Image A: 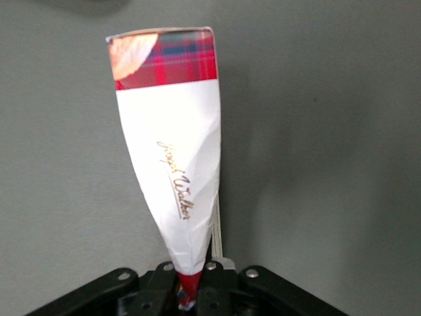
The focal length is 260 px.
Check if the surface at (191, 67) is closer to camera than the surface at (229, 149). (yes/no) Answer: yes
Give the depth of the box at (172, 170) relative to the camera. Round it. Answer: 10 cm
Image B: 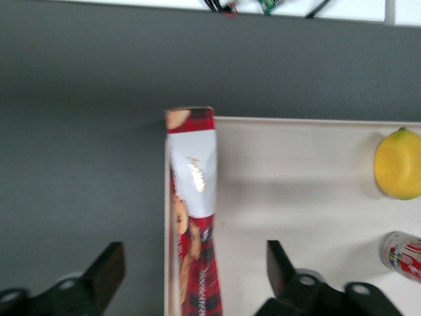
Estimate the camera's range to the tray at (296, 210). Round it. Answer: 33 cm
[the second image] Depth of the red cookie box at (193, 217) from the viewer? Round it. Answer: 20 cm
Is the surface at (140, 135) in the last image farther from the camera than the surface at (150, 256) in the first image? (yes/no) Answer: yes
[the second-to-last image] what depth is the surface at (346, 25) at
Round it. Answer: 18 cm
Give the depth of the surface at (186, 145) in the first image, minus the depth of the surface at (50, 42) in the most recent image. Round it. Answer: -21 cm
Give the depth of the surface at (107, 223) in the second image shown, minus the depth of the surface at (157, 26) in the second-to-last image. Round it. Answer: 13 cm
